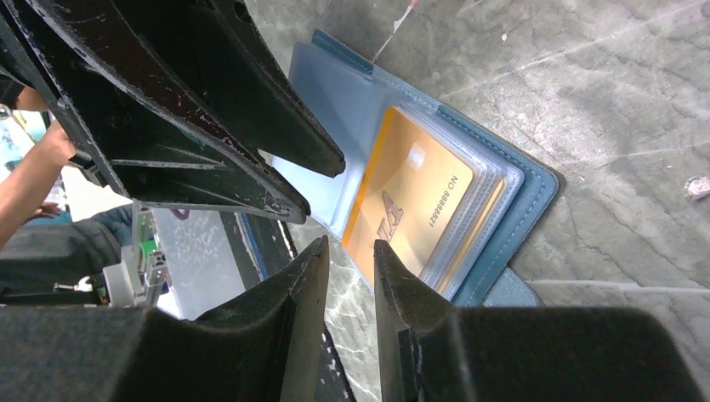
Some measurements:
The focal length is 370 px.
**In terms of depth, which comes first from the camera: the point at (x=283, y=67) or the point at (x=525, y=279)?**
point at (x=525, y=279)

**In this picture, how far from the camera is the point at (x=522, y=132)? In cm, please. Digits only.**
13.0

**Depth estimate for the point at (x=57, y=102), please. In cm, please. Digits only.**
13.9

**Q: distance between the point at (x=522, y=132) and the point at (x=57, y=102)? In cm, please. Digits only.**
17.2

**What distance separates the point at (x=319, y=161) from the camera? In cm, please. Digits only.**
18.0

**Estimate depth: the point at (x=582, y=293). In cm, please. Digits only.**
12.3

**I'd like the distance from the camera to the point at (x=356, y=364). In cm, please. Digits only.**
24.3

